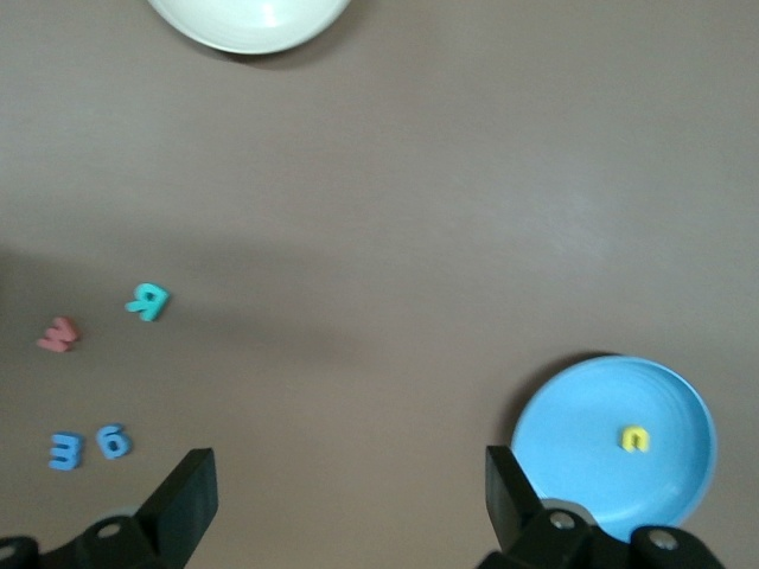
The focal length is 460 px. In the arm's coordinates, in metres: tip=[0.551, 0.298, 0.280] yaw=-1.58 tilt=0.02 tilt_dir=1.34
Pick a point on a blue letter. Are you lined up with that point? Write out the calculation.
Blue letter: pixel (151, 296)
Going straight down, the gripper lands at: (372, 315)
Offset right in the picture ~ -0.212 m
Offset up in the picture ~ 0.021 m
Picture right, in the arm's axes = (cos(yaw), sin(yaw)) = (cos(-1.58), sin(-1.58)) = (-0.009, -1.000)
Picture up, in the arm's axes = (-sin(yaw), cos(yaw)) = (1.000, -0.009)
Move = offset right * picture right + offset up * picture up = -0.212 * (-0.009, -1.000) + 0.021 * (1.000, -0.009) = (0.023, 0.212) m
Target = tip + move = (0.551, 0.298) + (0.023, 0.212) = (0.574, 0.510) m
Length of the move = sqrt(0.023**2 + 0.212**2) = 0.213 m
Lined up (within 0.02 m)? 0.213 >= 0.02, so no
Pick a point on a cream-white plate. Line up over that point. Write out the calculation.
Cream-white plate: pixel (235, 26)
Going straight down, the gripper lands at: (372, 315)
Offset right in the picture ~ -0.117 m
Offset up in the picture ~ 0.263 m
Picture right, in the arm's axes = (cos(yaw), sin(yaw)) = (cos(-1.58), sin(-1.58)) = (-0.009, -1.000)
Picture up, in the arm's axes = (-sin(yaw), cos(yaw)) = (1.000, -0.009)
Move = offset right * picture right + offset up * picture up = -0.117 * (-0.009, -1.000) + 0.263 * (1.000, -0.009) = (0.264, 0.115) m
Target = tip + move = (0.551, 0.298) + (0.264, 0.115) = (0.815, 0.413) m
Length of the move = sqrt(0.264**2 + 0.115**2) = 0.288 m
Lined up to begin with (within 0.02 m)? 0.288 >= 0.02, so no
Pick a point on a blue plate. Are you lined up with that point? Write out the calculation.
Blue plate: pixel (567, 449)
Going straight down, the gripper lands at: (372, 315)
Offset right in the picture ~ 0.193 m
Offset up in the picture ~ -0.139 m
Picture right, in the arm's axes = (cos(yaw), sin(yaw)) = (cos(-1.58), sin(-1.58)) = (-0.009, -1.000)
Picture up, in the arm's axes = (-sin(yaw), cos(yaw)) = (1.000, -0.009)
Move = offset right * picture right + offset up * picture up = 0.193 * (-0.009, -1.000) + (-0.139) * (1.000, -0.009) = (-0.141, -0.192) m
Target = tip + move = (0.551, 0.298) + (-0.141, -0.192) = (0.410, 0.106) m
Length of the move = sqrt((-0.141)**2 + (-0.192)**2) = 0.238 m
Lined up (within 0.02 m)? 0.238 >= 0.02, so no
